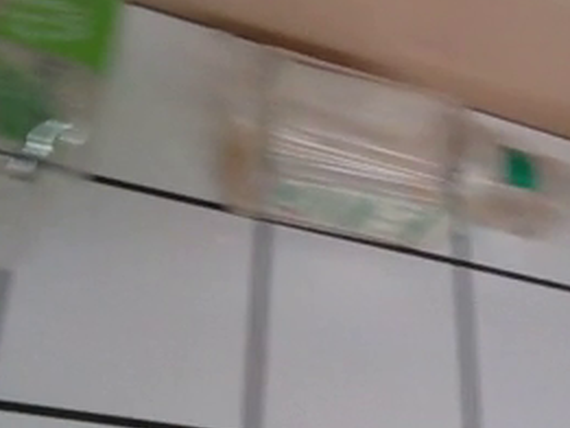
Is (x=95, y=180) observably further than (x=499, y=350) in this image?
No

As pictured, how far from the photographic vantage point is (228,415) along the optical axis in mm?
330

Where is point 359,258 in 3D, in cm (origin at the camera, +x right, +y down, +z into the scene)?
(3.4, 2.0, 38.9)

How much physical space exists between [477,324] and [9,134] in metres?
0.216

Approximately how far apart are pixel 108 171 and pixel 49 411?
105mm

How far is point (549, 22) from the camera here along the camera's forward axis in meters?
0.422

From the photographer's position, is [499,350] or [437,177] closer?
[437,177]

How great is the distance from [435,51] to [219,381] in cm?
20.6

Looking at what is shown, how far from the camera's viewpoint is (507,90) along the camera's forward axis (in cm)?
46.1

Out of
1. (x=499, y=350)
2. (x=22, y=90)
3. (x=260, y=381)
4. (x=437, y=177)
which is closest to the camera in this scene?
(x=22, y=90)

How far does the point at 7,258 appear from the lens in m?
0.333

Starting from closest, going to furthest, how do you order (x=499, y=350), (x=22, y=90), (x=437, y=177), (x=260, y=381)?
1. (x=22, y=90)
2. (x=260, y=381)
3. (x=437, y=177)
4. (x=499, y=350)

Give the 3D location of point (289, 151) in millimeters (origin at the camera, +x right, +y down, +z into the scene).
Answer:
(2, -24, 340)

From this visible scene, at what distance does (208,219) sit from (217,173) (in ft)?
0.078

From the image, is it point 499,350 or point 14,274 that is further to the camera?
point 499,350

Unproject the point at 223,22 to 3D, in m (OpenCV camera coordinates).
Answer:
(-0.028, -0.092, 0.431)

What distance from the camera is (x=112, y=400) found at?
31.8 centimetres

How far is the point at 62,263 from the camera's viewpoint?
33.9 centimetres

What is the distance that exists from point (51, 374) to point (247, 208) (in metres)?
0.106

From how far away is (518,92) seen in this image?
462 millimetres

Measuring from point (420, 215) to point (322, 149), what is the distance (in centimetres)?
5.3

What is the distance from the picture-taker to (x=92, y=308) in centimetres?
33.4

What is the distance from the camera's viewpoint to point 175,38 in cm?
41.3
